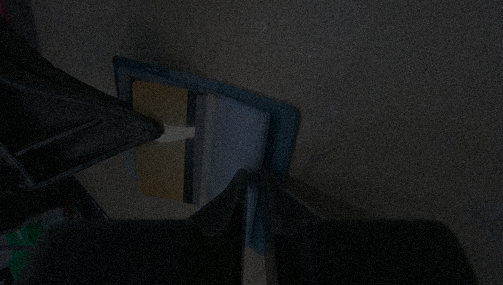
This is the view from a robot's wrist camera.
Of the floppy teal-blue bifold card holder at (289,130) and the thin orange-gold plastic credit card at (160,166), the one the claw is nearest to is the floppy teal-blue bifold card holder.
